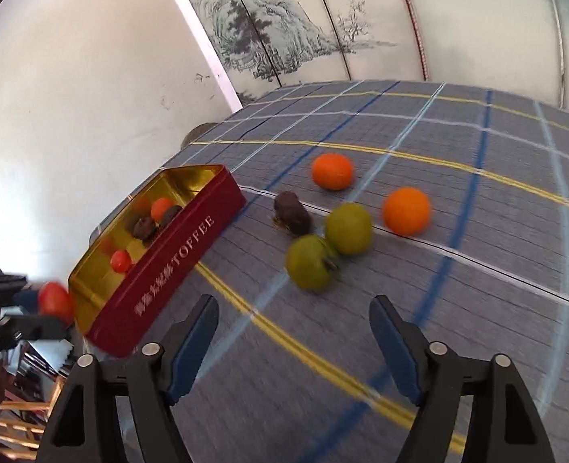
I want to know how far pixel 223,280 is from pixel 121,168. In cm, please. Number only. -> 167.0
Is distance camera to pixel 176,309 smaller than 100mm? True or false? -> false
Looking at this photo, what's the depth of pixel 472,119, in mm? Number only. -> 248
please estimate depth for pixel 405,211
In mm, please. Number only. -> 158
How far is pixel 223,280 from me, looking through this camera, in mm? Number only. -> 212
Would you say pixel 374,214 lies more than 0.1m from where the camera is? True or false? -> true
